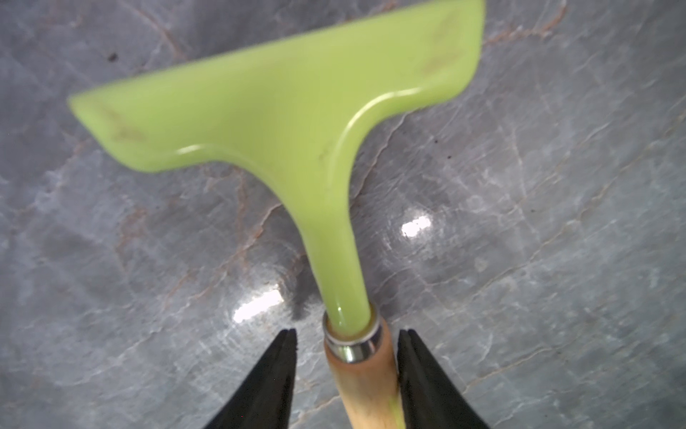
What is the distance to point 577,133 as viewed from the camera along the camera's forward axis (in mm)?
88

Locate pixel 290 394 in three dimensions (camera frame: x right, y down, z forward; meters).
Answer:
(-0.021, 0.066, 0.092)

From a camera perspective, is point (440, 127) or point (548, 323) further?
point (548, 323)

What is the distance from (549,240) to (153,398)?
19.4 centimetres

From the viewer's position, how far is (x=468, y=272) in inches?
4.04

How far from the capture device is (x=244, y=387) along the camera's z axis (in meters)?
0.064

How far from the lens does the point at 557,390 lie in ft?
0.426

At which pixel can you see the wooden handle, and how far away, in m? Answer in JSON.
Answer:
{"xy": [366, 386], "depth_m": 0.077}

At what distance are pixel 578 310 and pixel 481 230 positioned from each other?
6.8 cm

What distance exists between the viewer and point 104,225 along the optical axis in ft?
0.291

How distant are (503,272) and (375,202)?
2.55 inches

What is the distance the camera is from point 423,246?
98 mm

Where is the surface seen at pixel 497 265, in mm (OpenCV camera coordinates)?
(65, 23, 103)

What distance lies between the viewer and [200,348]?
4.26 inches

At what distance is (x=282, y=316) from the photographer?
105mm

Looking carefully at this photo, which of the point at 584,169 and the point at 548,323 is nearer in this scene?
the point at 584,169

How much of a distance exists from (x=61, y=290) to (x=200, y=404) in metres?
0.077

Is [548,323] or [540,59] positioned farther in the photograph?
[548,323]
